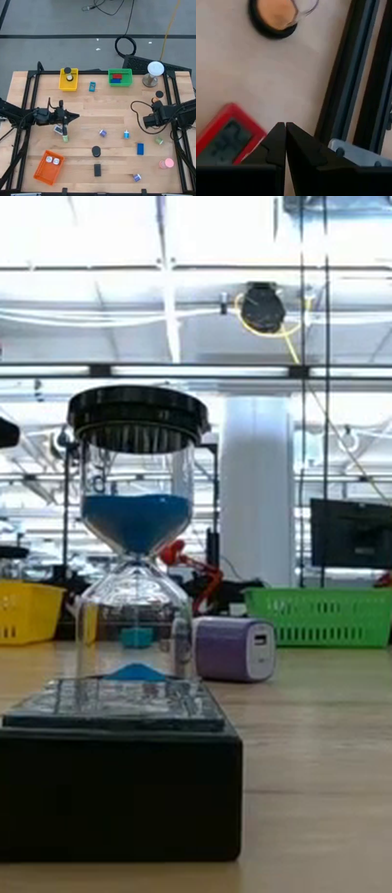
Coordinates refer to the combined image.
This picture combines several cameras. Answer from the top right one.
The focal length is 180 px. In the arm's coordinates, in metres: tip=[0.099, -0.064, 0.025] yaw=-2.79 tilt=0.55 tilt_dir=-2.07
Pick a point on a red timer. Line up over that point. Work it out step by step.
Red timer: pixel (223, 142)
Spot straight below the gripper: (261, 121)
Offset right in the picture ≈ -0.032 m
Offset up in the picture ≈ -0.012 m
Picture right, in the arm's axes = (cos(yaw), sin(yaw)) = (cos(-2.79), sin(-2.79)) = (-0.939, -0.344)
Picture up, in the arm's axes = (-sin(yaw), cos(yaw)) = (0.344, -0.939)
Move = offset right × picture right + offset up × picture up = -0.032 × (-0.939, -0.344) + (-0.012) × (0.344, -0.939) = (0.026, 0.022) m
Goal = tip + move = (0.099, -0.064) + (0.026, 0.022) = (0.125, -0.042) m
Distance to move = √(0.026² + 0.022²) = 0.034 m
Lined up already (within 0.02 m)? 0.034 ≥ 0.02, so no
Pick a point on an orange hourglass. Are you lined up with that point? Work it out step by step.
Orange hourglass: pixel (278, 15)
Spot straight below the gripper: (261, 121)
Offset right in the picture ≈ 0.009 m
Offset up in the picture ≈ 0.083 m
Picture right, in the arm's axes = (cos(yaw), sin(yaw)) = (cos(-2.79), sin(-2.79)) = (-0.939, -0.344)
Picture up, in the arm's axes = (-sin(yaw), cos(yaw)) = (0.344, -0.939)
Move = offset right × picture right + offset up × picture up = 0.009 × (-0.939, -0.344) + 0.083 × (0.344, -0.939) = (0.020, -0.081) m
Goal = tip + move = (0.099, -0.064) + (0.020, -0.081) = (0.119, -0.145) m
Distance to move = √(0.020² + (-0.081)²) = 0.083 m
Lined up (within 0.02 m)? 0.083 ≥ 0.02, so no
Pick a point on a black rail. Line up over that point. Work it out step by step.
Black rail: pixel (377, 76)
Spot straight below the gripper: (261, 121)
Offset right in the picture ≈ 0.135 m
Offset up in the picture ≈ 0.043 m
Picture right, in the arm's axes = (cos(yaw), sin(yaw)) = (cos(-2.79), sin(-2.79)) = (-0.939, -0.344)
Picture up, in the arm's axes = (-sin(yaw), cos(yaw)) = (0.344, -0.939)
Move = offset right × picture right + offset up × picture up = 0.135 × (-0.939, -0.344) + 0.043 × (0.344, -0.939) = (-0.112, -0.087) m
Goal = tip + move = (0.099, -0.064) + (-0.112, -0.087) = (-0.013, -0.151) m
Distance to move = √((-0.112)² + (-0.087)²) = 0.142 m
Lined up already (within 0.02 m)? 0.142 ≥ 0.02, so no
